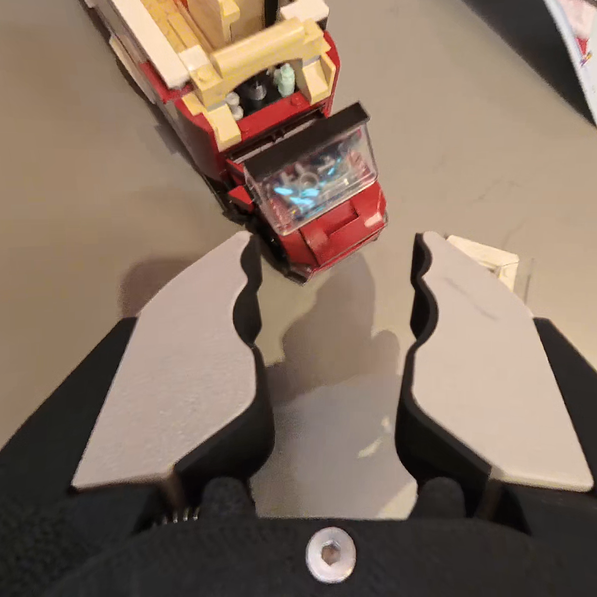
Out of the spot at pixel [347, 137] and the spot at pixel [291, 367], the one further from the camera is the spot at pixel [291, 367].
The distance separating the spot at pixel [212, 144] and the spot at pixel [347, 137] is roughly 0.049 m.
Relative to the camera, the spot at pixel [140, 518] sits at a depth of 0.063 m.
